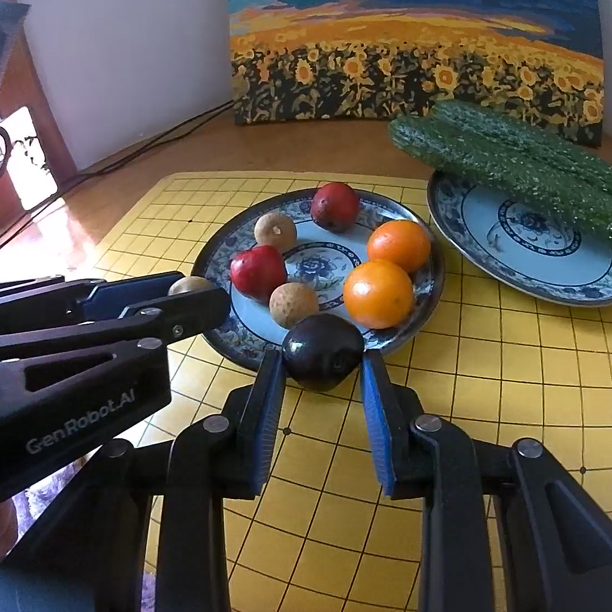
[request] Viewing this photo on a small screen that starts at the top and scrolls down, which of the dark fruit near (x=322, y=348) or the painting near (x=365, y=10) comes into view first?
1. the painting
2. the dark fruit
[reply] 1
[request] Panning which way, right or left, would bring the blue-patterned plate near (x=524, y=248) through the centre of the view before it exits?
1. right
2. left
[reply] 1
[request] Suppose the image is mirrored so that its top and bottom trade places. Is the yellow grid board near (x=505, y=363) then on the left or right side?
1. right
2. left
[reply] 1
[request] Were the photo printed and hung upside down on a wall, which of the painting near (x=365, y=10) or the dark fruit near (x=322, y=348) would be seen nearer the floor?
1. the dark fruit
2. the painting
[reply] 2
